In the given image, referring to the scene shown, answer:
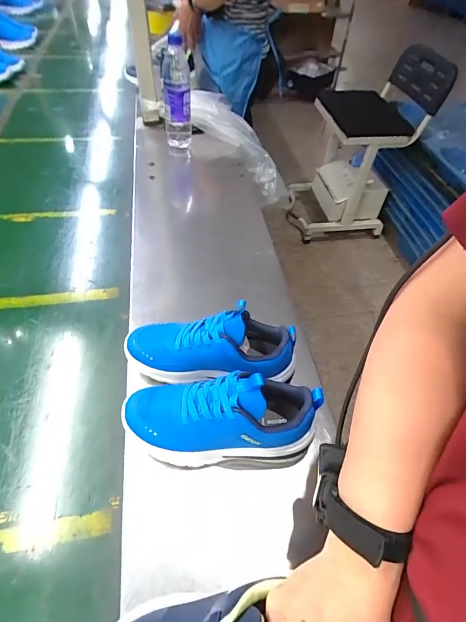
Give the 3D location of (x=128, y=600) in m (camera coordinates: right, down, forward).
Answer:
(-0.099, 0.273, 0.335)

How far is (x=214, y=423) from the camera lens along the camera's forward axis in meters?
0.379

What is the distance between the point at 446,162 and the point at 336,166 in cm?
51.2

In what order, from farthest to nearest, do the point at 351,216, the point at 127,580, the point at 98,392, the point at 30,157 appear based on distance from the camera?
the point at 351,216, the point at 30,157, the point at 98,392, the point at 127,580

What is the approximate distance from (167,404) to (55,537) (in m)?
0.185

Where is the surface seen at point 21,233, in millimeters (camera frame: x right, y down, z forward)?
(-417, -153, 703)

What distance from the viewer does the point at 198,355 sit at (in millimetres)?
438

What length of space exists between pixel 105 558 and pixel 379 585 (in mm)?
283

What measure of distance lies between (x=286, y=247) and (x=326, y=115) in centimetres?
59.3

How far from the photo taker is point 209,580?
36.0 cm

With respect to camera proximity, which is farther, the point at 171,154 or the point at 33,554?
the point at 171,154

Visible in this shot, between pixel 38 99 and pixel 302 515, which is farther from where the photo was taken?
pixel 38 99

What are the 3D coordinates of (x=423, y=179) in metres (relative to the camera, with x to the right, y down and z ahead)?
(0.777, -0.537, 1.455)

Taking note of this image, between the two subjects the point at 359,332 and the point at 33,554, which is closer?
the point at 33,554

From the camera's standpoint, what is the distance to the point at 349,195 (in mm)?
1675

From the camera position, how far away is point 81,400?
0.491 meters

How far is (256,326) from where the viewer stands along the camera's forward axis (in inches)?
18.39

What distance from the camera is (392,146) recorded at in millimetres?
1447

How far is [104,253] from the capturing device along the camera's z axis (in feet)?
2.174

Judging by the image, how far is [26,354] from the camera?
0.534 metres

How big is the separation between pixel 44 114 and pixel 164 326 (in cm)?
92.4

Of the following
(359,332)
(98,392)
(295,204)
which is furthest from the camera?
(295,204)

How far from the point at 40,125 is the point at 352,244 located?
4.640 ft
